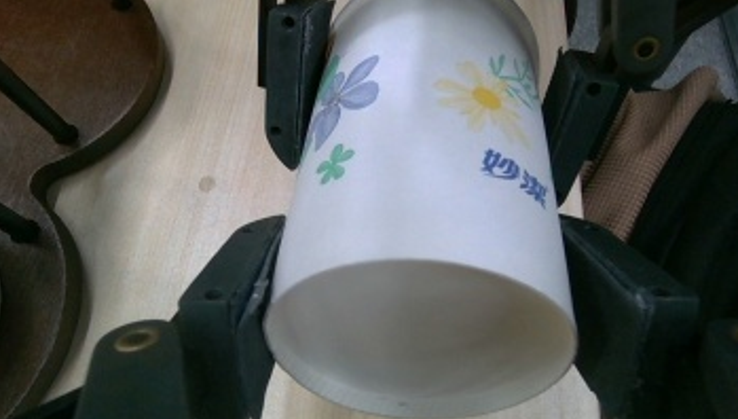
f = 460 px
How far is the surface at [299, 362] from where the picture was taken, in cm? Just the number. 7.4
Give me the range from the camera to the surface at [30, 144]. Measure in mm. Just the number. 164
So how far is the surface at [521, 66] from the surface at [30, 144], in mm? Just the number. 168
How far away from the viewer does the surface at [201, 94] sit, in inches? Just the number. 7.5
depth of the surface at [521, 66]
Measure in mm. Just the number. 91
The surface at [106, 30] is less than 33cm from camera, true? Yes.
